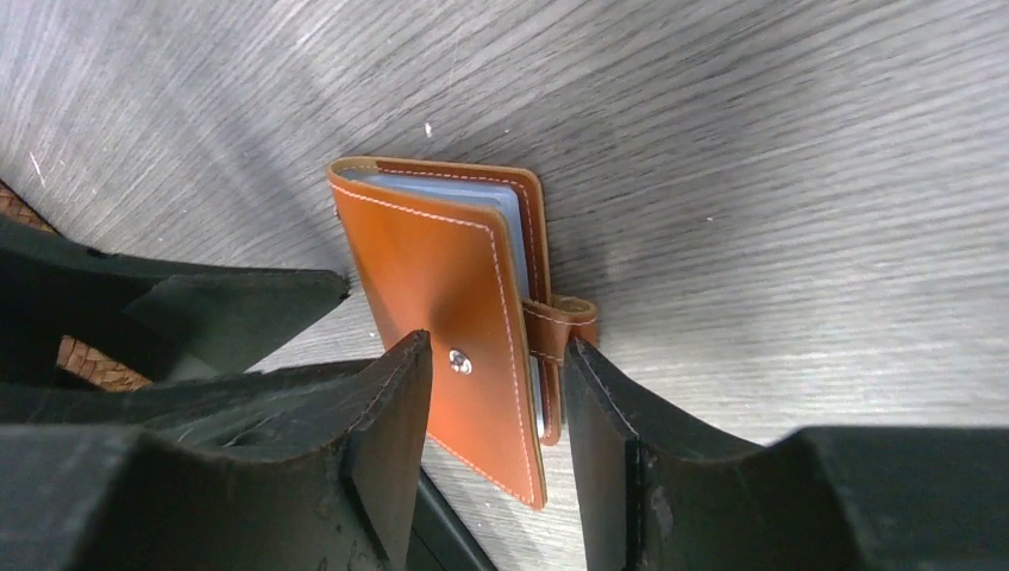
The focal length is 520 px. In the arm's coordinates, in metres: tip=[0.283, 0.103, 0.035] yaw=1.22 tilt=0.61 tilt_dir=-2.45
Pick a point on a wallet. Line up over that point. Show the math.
Wallet: pixel (443, 220)
Where the gripper would land: (496, 345)
Gap right in the picture ≈ -0.009 m
Gap up in the picture ≈ 0.042 m
Picture right, in the arm's axes = (cos(yaw), sin(yaw)) = (cos(1.22), sin(1.22)) = (0.344, 0.939)
Picture up, in the arm's axes = (-sin(yaw), cos(yaw)) = (-0.939, 0.344)
Move = gap right * picture right + gap up * picture up = -0.009 * (0.344, 0.939) + 0.042 * (-0.939, 0.344) = (-0.043, 0.006) m
Target = tip + move = (0.283, 0.103) + (-0.043, 0.006) = (0.240, 0.109) m
Distance to move = sqrt((-0.043)^2 + 0.006^2) = 0.043 m
Lined up before the move (within 0.02 m)? 0.043 >= 0.02, so no
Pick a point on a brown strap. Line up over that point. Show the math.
Brown strap: pixel (562, 320)
Where the gripper would land: (496, 345)
Gap right in the picture ≈ 0.017 m
Gap up in the picture ≈ 0.012 m
Picture right, in the arm's axes = (cos(yaw), sin(yaw)) = (cos(1.22), sin(1.22)) = (0.344, 0.939)
Picture up, in the arm's axes = (-sin(yaw), cos(yaw)) = (-0.939, 0.344)
Move = gap right * picture right + gap up * picture up = 0.017 * (0.344, 0.939) + 0.012 * (-0.939, 0.344) = (-0.005, 0.020) m
Target = tip + move = (0.283, 0.103) + (-0.005, 0.020) = (0.278, 0.123) m
Distance to move = sqrt((-0.005)^2 + 0.020^2) = 0.021 m
Lined up before the move (within 0.02 m)? 0.021 >= 0.02, so no
